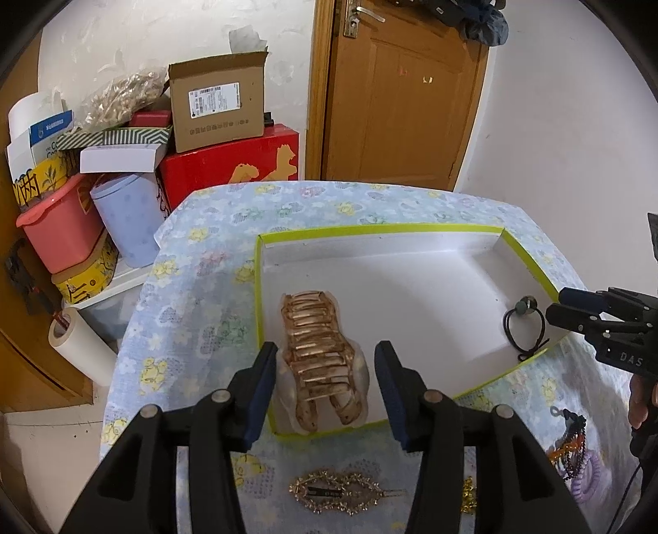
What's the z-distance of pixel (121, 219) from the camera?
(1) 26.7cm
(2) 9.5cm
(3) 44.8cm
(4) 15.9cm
(3)
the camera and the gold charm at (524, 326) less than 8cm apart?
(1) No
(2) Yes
(1)
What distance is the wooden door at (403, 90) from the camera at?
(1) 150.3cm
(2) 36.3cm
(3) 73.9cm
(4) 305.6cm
(3)
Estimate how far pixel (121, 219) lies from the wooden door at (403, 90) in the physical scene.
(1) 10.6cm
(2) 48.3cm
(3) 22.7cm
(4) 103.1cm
(4)
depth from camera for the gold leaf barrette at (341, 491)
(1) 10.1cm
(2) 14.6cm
(1)
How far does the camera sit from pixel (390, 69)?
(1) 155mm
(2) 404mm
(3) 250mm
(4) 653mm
(4)
